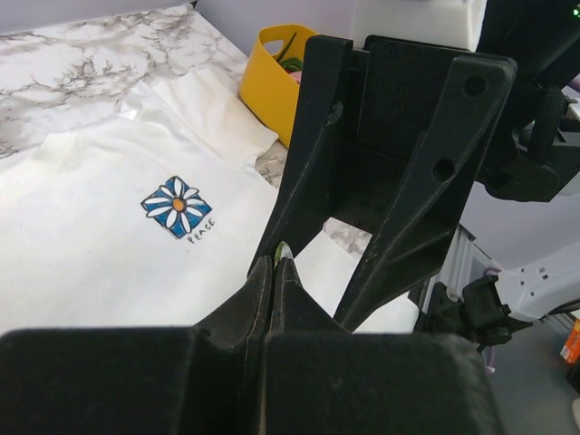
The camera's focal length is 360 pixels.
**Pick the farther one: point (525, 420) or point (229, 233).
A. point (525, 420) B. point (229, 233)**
A

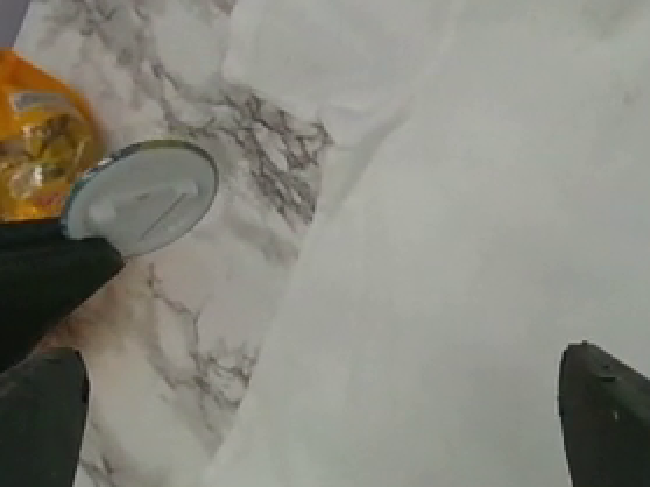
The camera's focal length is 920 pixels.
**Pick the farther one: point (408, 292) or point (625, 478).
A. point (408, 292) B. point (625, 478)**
A

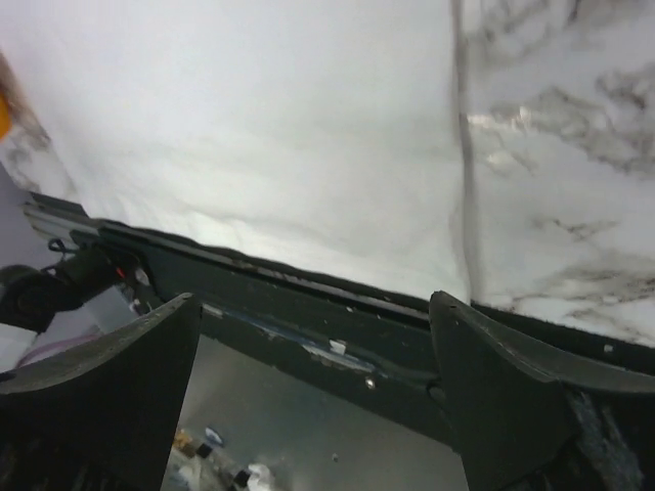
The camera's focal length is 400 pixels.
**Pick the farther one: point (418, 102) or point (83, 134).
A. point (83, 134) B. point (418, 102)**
A

